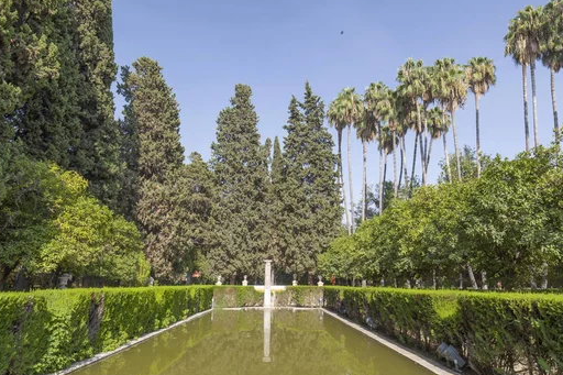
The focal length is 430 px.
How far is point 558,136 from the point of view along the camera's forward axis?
11.8m

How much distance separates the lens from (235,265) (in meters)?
42.5

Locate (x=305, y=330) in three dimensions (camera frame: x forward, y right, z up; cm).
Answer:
(1842, 102, -616)

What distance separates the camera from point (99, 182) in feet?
77.8

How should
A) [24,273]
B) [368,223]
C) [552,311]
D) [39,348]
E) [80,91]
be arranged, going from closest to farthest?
[552,311]
[39,348]
[24,273]
[80,91]
[368,223]

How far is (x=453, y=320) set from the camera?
352 inches

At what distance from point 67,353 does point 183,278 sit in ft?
144

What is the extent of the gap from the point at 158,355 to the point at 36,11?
45.2 feet

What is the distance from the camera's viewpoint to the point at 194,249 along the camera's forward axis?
42.2 meters

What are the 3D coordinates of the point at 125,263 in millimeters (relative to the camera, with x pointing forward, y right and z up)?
(23499, -8413, -4111)

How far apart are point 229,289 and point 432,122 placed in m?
23.8

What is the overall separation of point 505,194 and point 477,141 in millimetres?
26139

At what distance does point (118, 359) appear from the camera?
36.0 ft

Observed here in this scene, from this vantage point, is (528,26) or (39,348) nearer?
(39,348)

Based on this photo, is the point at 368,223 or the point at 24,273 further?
the point at 368,223

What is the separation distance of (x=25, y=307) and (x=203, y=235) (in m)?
35.0

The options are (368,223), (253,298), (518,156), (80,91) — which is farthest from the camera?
(253,298)

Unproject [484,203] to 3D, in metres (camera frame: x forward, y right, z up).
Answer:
(11.94, 5.74, -0.47)

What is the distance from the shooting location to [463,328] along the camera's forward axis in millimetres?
8634

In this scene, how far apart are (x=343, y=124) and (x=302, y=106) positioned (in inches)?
200

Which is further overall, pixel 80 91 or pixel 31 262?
pixel 80 91

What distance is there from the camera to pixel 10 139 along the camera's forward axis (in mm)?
15566

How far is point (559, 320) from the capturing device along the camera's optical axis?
5.48 metres
